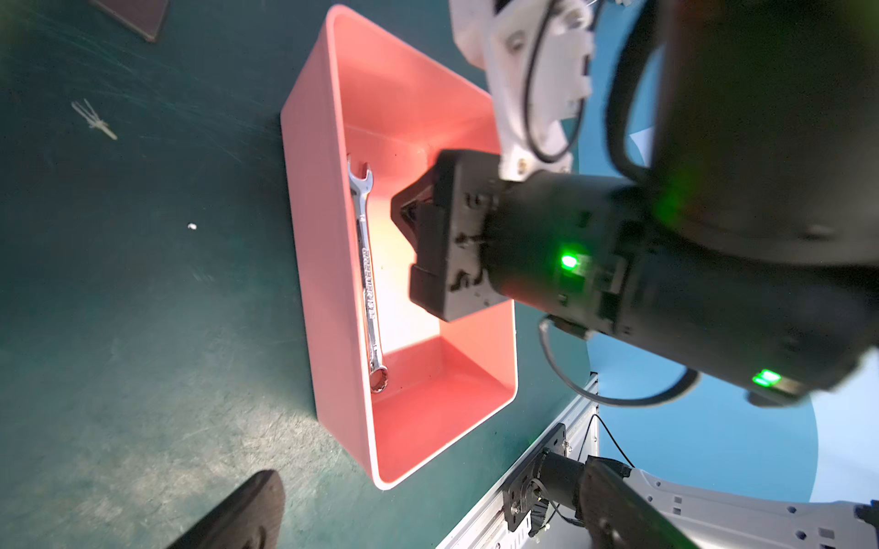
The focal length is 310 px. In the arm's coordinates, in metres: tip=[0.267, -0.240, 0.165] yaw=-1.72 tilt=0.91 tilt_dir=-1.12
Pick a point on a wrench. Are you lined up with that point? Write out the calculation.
Wrench: pixel (361, 185)
Going straight down, the gripper lands at: (265, 366)
Error right in the picture ≈ 0.067 m
Error up in the picture ≈ 0.120 m
Picture right, in the arm's axes = (cos(yaw), sin(yaw)) = (cos(-1.72), sin(-1.72)) = (-0.149, -0.989)
Picture up, in the arm's axes = (-sin(yaw), cos(yaw)) = (0.989, -0.149)
Move = error right · picture right + error up · picture up = 0.067 · (-0.149, -0.989) + 0.120 · (0.989, -0.149) = (0.109, -0.084) m
New position = tip + move = (0.267, -0.240) + (0.109, -0.084) = (0.376, -0.324) m
Length of the move = √(0.109² + (-0.084)²) = 0.138 m
Lined up (within 0.02 m)? 0.138 ≥ 0.02, so no
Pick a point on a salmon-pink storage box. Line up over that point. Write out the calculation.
Salmon-pink storage box: pixel (380, 105)
Going straight down, the gripper lands at: (265, 366)
Error right in the picture ≈ 0.064 m
Error up in the picture ≈ 0.167 m
Picture right, in the arm's axes = (cos(yaw), sin(yaw)) = (cos(-1.72), sin(-1.72)) = (-0.149, -0.989)
Picture up, in the arm's axes = (-sin(yaw), cos(yaw)) = (0.989, -0.149)
Move = error right · picture right + error up · picture up = 0.064 · (-0.149, -0.989) + 0.167 · (0.989, -0.149) = (0.156, -0.088) m
New position = tip + move = (0.267, -0.240) + (0.156, -0.088) = (0.423, -0.328) m
Length of the move = √(0.156² + (-0.088)²) = 0.179 m
Already lined up (within 0.02 m)? 0.179 ≥ 0.02, so no
